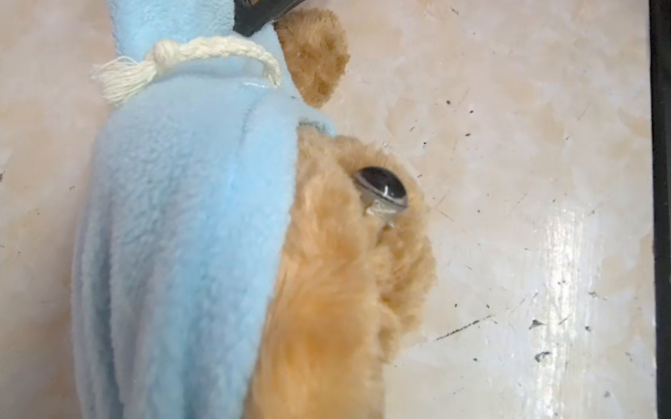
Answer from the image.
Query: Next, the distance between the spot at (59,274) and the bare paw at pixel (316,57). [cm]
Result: 20 centimeters.
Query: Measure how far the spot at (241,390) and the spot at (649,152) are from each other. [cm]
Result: 30 centimeters.
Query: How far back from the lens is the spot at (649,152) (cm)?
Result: 29 centimeters.
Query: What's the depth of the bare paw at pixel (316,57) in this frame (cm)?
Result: 23 centimeters.
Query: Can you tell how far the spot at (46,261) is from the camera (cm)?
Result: 26 centimeters.
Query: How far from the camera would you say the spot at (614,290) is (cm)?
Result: 26 centimeters.
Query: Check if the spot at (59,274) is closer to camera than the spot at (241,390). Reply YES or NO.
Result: NO.
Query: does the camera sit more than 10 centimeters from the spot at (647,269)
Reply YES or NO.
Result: YES.
